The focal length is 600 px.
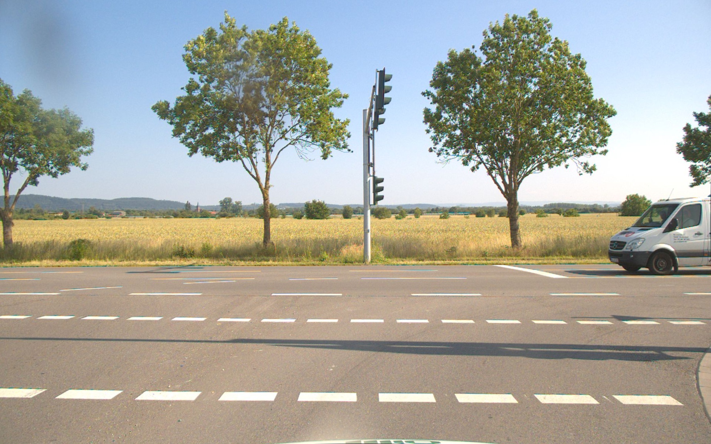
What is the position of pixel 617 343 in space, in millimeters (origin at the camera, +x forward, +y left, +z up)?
(7417, -3175, -1485)

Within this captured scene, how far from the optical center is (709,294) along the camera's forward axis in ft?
41.4

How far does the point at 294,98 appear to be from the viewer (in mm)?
36600

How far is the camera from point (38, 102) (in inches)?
1271

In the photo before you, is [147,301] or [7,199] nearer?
[147,301]

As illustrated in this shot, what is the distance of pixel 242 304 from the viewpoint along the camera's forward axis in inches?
431

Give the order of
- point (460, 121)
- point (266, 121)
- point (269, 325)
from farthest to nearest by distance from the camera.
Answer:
point (266, 121)
point (460, 121)
point (269, 325)

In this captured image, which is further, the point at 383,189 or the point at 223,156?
the point at 223,156

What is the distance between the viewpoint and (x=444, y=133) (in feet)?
105

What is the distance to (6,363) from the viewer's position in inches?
247

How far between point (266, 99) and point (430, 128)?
1031 centimetres

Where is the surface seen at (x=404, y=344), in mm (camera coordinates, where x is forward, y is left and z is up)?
(7392, -540, -1484)

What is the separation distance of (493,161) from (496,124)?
4594mm

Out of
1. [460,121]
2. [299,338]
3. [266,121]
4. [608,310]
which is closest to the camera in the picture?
[299,338]

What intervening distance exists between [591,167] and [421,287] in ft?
75.4

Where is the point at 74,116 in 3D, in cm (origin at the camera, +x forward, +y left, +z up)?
(3592, 1725, 583)

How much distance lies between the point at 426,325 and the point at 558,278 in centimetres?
880

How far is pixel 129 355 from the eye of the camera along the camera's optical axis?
268 inches

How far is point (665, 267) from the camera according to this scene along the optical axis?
1788 centimetres

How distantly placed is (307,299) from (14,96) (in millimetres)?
27937

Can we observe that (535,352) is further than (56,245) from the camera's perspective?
No

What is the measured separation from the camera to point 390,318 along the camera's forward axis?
939 cm

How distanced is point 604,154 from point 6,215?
33308 mm
